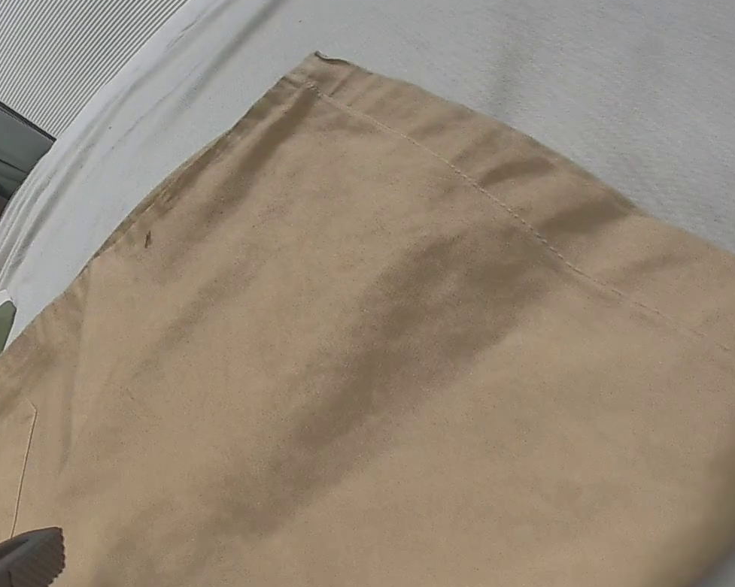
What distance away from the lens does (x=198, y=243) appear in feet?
0.506

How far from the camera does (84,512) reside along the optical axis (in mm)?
89

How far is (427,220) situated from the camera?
0.347 ft

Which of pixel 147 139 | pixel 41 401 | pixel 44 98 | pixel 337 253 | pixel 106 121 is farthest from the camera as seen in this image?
pixel 44 98

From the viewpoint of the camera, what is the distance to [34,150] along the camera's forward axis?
2.890ft

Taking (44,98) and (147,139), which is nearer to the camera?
(147,139)

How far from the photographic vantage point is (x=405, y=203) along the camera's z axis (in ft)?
0.373

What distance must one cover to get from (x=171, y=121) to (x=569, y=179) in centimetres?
30.4

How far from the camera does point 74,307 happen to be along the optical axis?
18.4cm

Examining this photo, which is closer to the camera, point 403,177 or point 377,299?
point 377,299

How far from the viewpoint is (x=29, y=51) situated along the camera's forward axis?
73.3cm

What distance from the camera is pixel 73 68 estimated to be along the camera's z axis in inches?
32.47

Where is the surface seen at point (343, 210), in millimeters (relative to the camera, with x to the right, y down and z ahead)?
(-7, -26, 123)

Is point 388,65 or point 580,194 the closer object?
point 580,194

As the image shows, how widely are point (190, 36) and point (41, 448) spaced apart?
505mm

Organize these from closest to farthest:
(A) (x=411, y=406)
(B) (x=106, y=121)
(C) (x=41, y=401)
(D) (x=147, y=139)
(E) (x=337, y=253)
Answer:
1. (A) (x=411, y=406)
2. (E) (x=337, y=253)
3. (C) (x=41, y=401)
4. (D) (x=147, y=139)
5. (B) (x=106, y=121)

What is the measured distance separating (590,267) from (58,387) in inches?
9.08

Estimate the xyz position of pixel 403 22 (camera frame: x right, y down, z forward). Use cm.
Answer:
(2.5, -13.3, 18.0)

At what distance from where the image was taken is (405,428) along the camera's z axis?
0.079 m

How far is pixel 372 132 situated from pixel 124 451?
0.450 feet

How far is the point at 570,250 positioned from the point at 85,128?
83.6 centimetres

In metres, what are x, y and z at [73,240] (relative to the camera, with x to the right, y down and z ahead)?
(-0.272, -0.059, 0.298)

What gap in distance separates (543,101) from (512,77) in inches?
0.71
